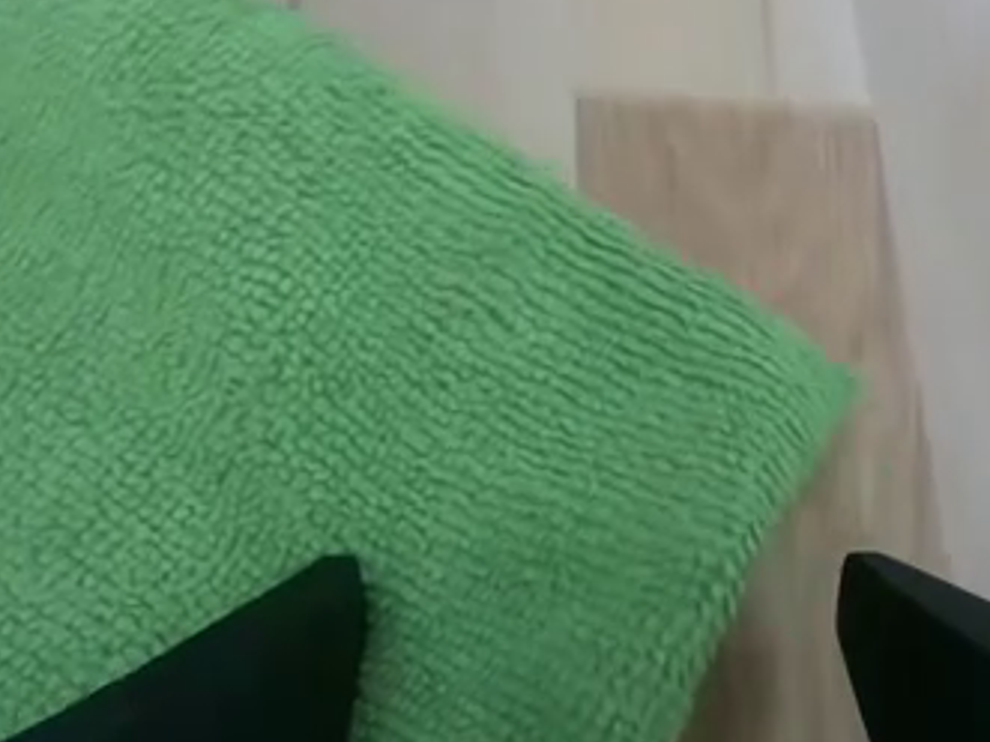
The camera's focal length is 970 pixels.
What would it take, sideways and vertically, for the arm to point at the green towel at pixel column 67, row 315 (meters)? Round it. 0.06 m to the left and 0.03 m up
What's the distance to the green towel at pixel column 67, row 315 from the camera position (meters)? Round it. 0.12 m
